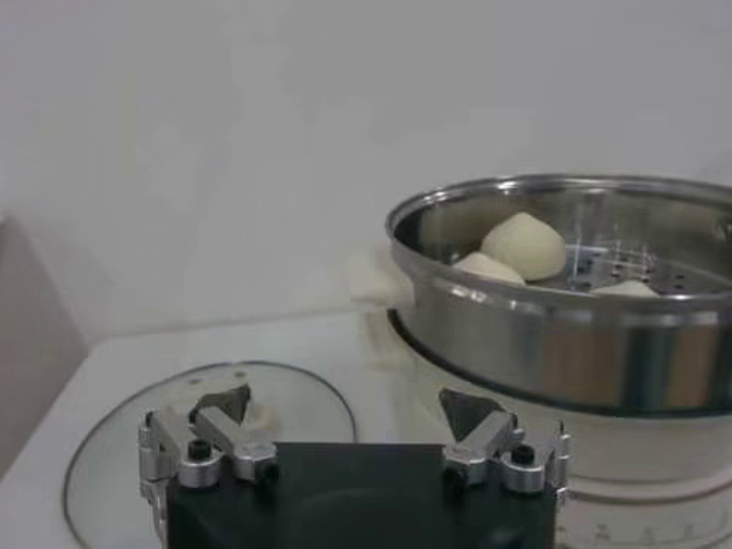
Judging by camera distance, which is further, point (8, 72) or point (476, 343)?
point (8, 72)

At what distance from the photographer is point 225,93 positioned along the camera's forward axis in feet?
1.96

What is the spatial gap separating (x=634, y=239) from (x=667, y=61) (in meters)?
0.32

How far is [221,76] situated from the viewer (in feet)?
1.93

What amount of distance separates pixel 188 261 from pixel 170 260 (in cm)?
2.5

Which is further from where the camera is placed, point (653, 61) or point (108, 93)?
point (653, 61)

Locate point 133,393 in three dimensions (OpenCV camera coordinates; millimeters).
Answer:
(-281, 143, 569)

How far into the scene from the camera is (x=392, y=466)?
153 millimetres

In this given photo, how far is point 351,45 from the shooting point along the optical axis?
59.4 centimetres

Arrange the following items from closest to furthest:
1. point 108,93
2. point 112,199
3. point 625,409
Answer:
1. point 625,409
2. point 108,93
3. point 112,199

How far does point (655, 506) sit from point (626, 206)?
26.9cm

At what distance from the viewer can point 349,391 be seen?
0.56 meters

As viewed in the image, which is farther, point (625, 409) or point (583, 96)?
point (583, 96)

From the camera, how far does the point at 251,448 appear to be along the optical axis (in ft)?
0.48

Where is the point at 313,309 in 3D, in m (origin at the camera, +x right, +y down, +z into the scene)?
(-0.079, 0.052, 0.731)

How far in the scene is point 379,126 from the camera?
0.64 meters

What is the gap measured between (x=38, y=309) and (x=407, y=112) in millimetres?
596

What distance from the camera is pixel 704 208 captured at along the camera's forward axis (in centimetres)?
43.5

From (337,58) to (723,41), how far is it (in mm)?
488

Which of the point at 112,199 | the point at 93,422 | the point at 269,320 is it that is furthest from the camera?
the point at 269,320

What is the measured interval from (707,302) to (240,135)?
526 mm

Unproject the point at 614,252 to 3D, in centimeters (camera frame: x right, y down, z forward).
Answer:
(23.9, -2.1, 49.0)

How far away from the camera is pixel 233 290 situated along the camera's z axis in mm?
706
